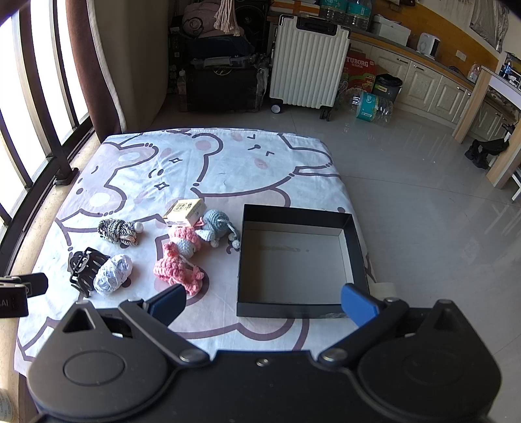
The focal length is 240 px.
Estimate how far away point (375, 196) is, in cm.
82.7
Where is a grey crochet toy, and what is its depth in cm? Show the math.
Pixel: (218, 225)
Opposite edges: (202, 217), (239, 246)
Size in pixels = sqrt((239 - 202)^2 + (246 - 217)^2) = 47 px
Real size ≈ 8.2 cm
Depth = focal length * real size / size in pixels = 240 * 8.2 / 47 = 41.9 cm
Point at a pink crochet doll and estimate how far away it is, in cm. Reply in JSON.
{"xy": [171, 269], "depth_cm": 33.9}
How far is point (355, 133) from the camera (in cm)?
112.9
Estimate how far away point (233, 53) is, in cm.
93.2
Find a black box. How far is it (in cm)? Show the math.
Pixel: (290, 249)
Opposite edges: (239, 260), (364, 267)
Size in pixels = sqrt((364 - 239)^2 + (267 - 260)^2) = 125 px
Real size ≈ 20.8 cm
Depth = focal length * real size / size in pixels = 240 * 20.8 / 125 = 39.9 cm
